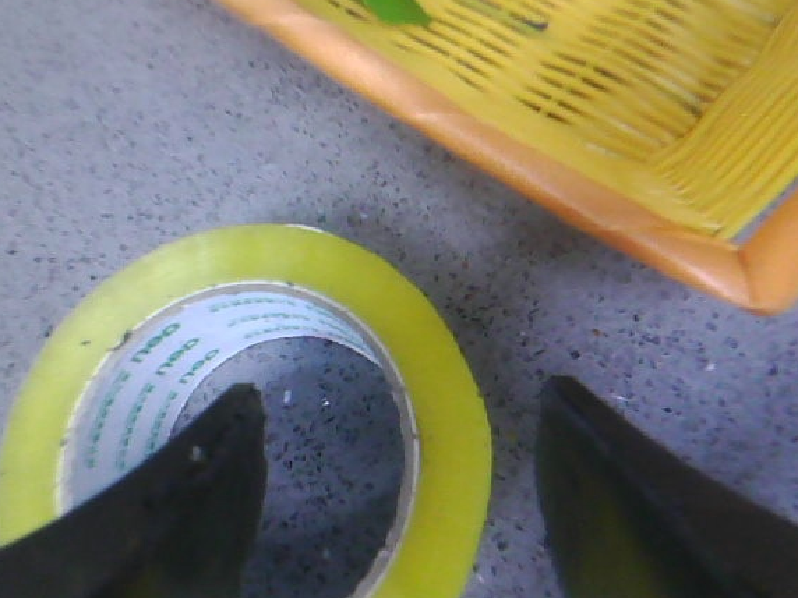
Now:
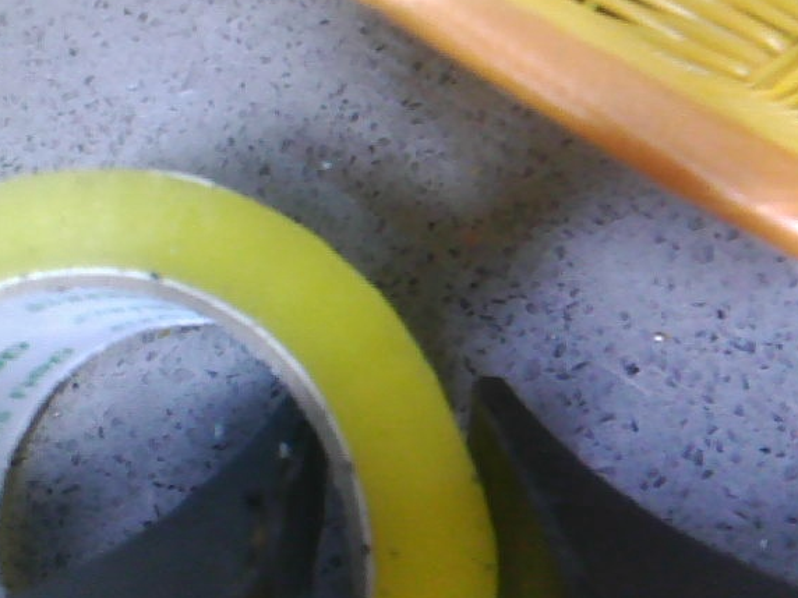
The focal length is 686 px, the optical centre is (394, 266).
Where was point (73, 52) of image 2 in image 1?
[189, 138]
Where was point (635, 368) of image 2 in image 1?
[577, 354]
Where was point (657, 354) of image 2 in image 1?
[592, 344]
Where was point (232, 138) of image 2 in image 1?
[299, 197]
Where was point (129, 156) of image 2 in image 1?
[227, 209]
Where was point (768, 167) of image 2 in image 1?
[632, 206]
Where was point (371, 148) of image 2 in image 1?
[396, 204]
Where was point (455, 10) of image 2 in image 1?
[451, 115]
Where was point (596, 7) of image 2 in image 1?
[547, 114]
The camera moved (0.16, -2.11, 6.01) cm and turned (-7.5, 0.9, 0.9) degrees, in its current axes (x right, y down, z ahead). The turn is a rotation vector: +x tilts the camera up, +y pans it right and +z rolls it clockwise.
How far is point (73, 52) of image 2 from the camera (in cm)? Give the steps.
In image 1: (189, 138)
Lens distortion: small
Corrected for the turn = (189, 138) rotated by (7.5, -0.9, -0.9) degrees = (167, 45)
Disparity in x = 167 - 73 = 94 px
Pixels from centre = 167 - 394 = -227 px
Depth = (focal length * move right - pixels from centre * move ahead) / disparity = (686 * 0.16 - (-227) * 6.01) / 94 = (109.76 - (-1364.27)) / 94 = 1474.03 / 94 = 15.7 cm
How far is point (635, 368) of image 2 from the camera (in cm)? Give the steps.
In image 1: (577, 354)
Lens distortion: small
Corrected for the turn = (577, 354) rotated by (7.5, -0.9, -0.9) degrees = (565, 261)
Disparity in y = 261 - 368 = -107 px
Pixels from centre = 261 - 266 = -5 px
Depth = (focal length * move down - pixels from centre * move ahead) / disparity = (686 * (-2.11) - (-5) * 6.01) / (-107) = (-1447.46 - (-30.05)) / (-107) = -1417.41 / (-107) = 13.2 cm
